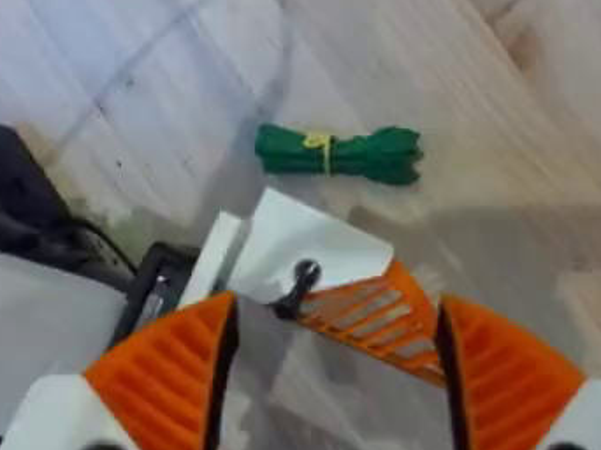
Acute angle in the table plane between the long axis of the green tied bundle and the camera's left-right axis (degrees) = 7 deg
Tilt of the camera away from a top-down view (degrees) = 15 deg
